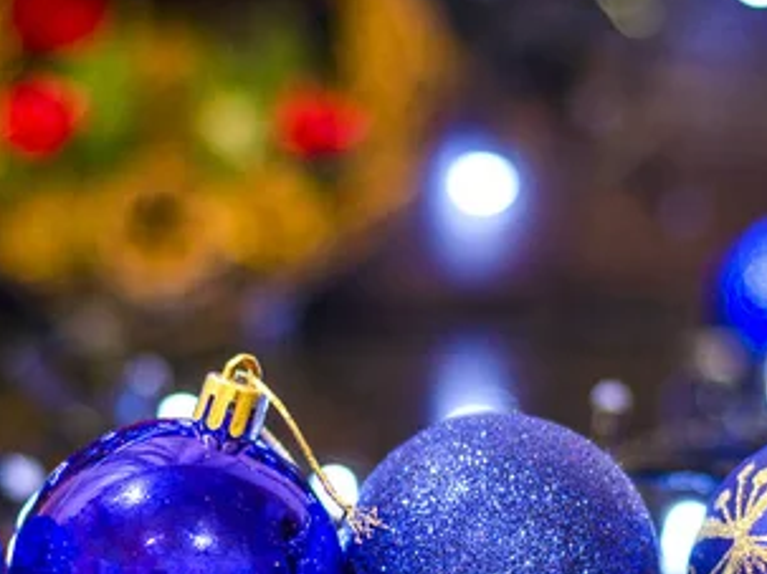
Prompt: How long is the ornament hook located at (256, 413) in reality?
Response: 42 millimeters or so.

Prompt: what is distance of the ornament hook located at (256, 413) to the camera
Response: Roughly 484 millimeters.

